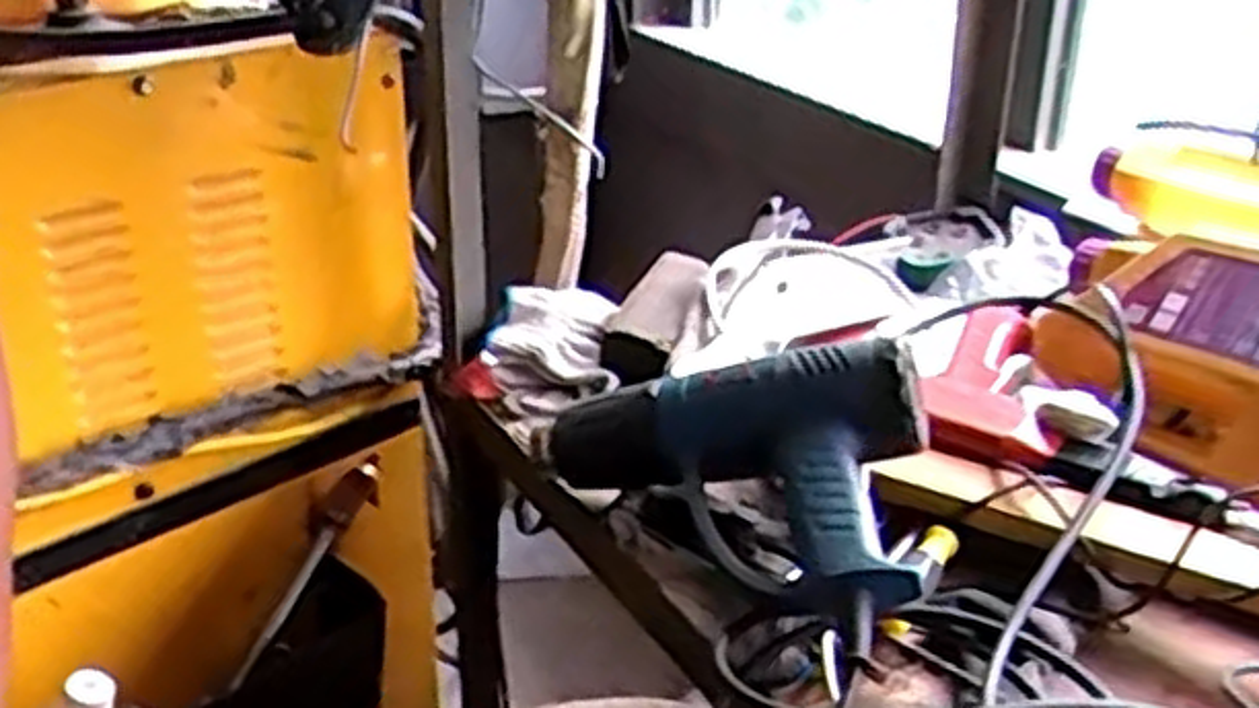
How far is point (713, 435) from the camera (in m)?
0.713
